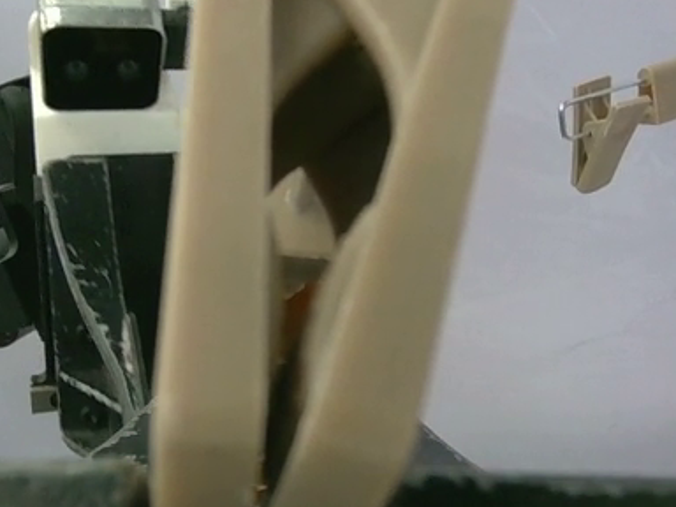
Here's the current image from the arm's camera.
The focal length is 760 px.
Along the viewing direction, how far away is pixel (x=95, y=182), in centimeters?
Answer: It's roughly 25.7 cm from the lens.
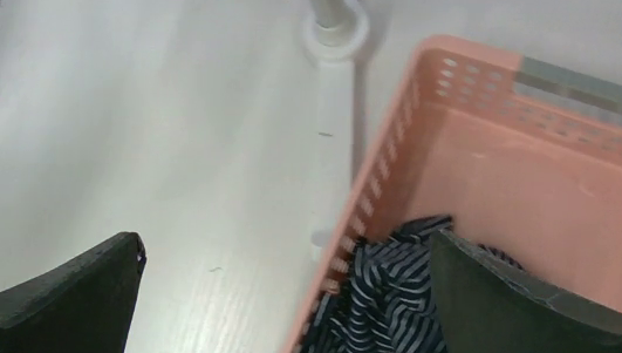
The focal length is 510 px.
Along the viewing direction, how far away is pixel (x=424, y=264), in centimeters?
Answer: It's roughly 30.8 cm from the lens.
